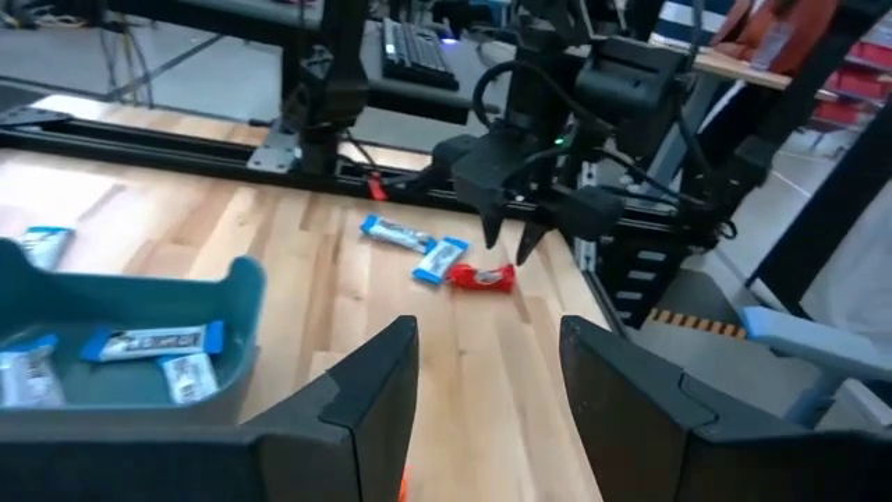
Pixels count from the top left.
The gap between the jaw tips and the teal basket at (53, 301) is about 39.0 cm.
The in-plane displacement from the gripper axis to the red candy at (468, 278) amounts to 1.0 cm right and 14.1 cm down.
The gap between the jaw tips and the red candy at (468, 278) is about 39.5 cm.
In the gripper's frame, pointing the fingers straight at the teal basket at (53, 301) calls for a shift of 31.4 cm left and 9.5 cm down.
